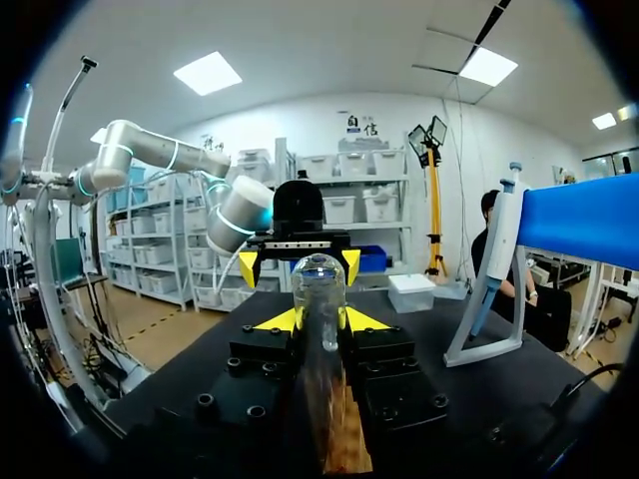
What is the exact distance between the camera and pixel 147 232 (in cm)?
219.7

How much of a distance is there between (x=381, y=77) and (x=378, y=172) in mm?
1267

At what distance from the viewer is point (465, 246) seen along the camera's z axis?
6.930 feet

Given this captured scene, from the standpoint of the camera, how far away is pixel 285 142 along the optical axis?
6.004 feet

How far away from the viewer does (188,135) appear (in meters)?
2.515

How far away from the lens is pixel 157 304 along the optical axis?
80.51 inches

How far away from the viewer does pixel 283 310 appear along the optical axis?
21.34 inches

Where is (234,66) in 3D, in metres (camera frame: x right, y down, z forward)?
(-0.935, -1.743, 1.533)

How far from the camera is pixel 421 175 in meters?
2.157

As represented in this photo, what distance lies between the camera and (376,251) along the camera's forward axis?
2027 mm

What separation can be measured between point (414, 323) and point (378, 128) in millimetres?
2364

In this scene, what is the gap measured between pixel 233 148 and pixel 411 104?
93.95 inches

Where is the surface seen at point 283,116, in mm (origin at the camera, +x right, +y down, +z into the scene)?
(-514, -1481, 2343)

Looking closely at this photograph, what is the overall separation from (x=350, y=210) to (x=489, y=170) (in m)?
2.093

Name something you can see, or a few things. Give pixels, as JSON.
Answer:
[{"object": "clear glass test tube", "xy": [319, 293]}]

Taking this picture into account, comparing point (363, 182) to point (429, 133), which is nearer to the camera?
point (429, 133)

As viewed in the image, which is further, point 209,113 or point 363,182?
point 209,113
